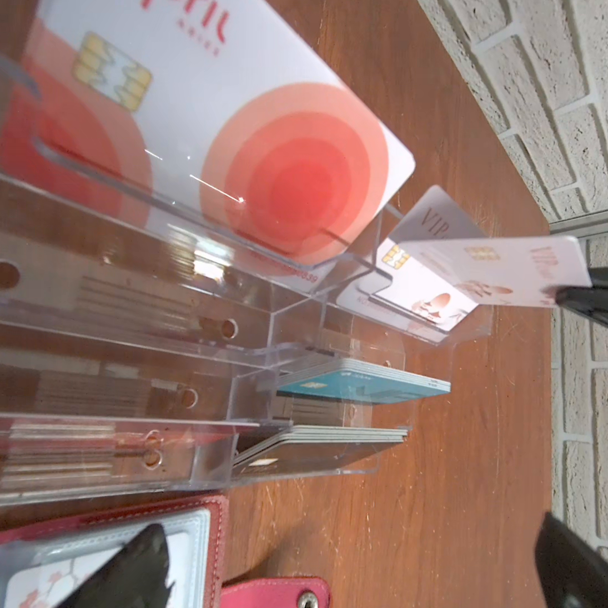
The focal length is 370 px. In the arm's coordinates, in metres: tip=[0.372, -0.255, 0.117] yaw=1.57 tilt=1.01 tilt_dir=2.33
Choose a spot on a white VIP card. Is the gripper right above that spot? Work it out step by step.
White VIP card: at (502, 271)
Where the gripper would land: (168, 478)
Gap right in the image ≈ 0.059 m
Gap up in the image ≈ 0.074 m
Image right, in the arm's axes = (cos(yaw), sin(yaw)) = (cos(1.57), sin(1.57)) = (0.001, 1.000)
Image up, in the arm's axes = (-sin(yaw), cos(yaw)) = (-1.000, 0.001)
Move = gap right × image right + gap up × image up = 0.059 × (0.001, 1.000) + 0.074 × (-1.000, 0.001) = (-0.074, 0.059) m
New position = tip + move = (0.372, -0.255) + (-0.074, 0.059) = (0.298, -0.196) m
Distance to move = √((-0.074)² + 0.059²) = 0.095 m
Lined up (within 0.02 m)? 0.095 ≥ 0.02, so no
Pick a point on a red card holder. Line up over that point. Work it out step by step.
Red card holder: at (280, 604)
Where the gripper would land: (168, 478)
Gap right in the image ≈ 0.053 m
Gap up in the image ≈ -0.063 m
Image right, in the arm's axes = (cos(yaw), sin(yaw)) = (cos(1.57), sin(1.57)) = (0.001, 1.000)
Image up, in the arm's axes = (-sin(yaw), cos(yaw)) = (-1.000, 0.001)
Move = gap right × image right + gap up × image up = 0.053 × (0.001, 1.000) + (-0.063) × (-1.000, 0.001) = (0.063, 0.053) m
New position = tip + move = (0.372, -0.255) + (0.063, 0.053) = (0.435, -0.202) m
Distance to move = √(0.063² + 0.053²) = 0.082 m
Lined up before moving (within 0.02 m)? 0.082 ≥ 0.02, so no
